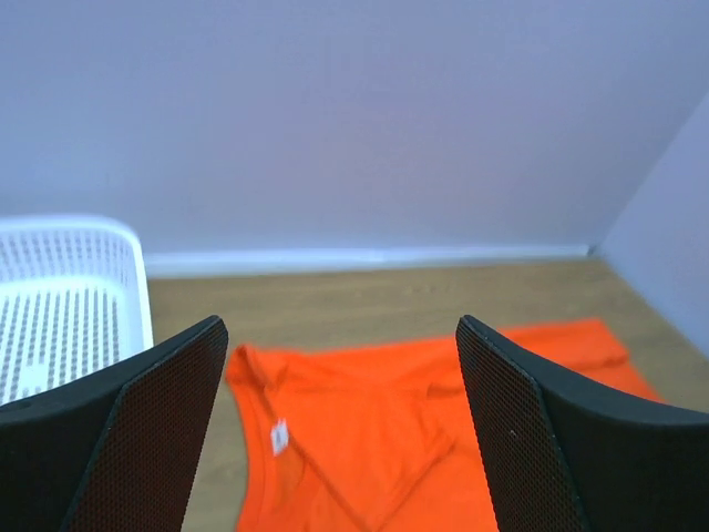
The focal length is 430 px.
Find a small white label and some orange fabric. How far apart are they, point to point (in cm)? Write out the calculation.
Small white label: pixel (279, 432), depth ≈ 46.9 cm
Orange fabric: pixel (380, 454), depth ≈ 47.5 cm
Difference across the image ≈ 11.3 cm
Depth difference = 47.5 - 46.9 = 0.6 cm
Total distance = √(difference across the image² + depth difference²) = √(11.3² + 0.6²) = 11.3 cm
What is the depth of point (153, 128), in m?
0.522
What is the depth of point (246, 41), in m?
0.479
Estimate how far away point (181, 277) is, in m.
0.616
